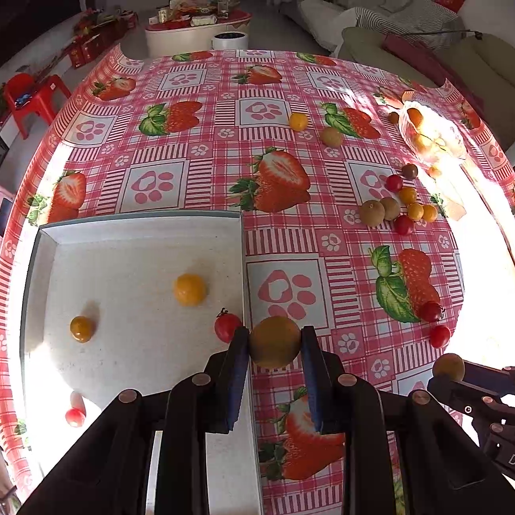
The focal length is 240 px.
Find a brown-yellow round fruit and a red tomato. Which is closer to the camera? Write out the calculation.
Brown-yellow round fruit: pixel (275, 341), depth ≈ 10.6 cm
Red tomato: pixel (226, 326), depth ≈ 16.9 cm
Comparison: 10.6 < 16.9
Closer: brown-yellow round fruit
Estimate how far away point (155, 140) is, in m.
0.238
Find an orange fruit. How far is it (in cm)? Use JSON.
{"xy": [189, 289], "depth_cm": 17.1}
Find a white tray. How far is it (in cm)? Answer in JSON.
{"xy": [134, 230], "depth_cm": 18.5}
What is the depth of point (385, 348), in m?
0.197
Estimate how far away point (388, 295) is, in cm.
21.3
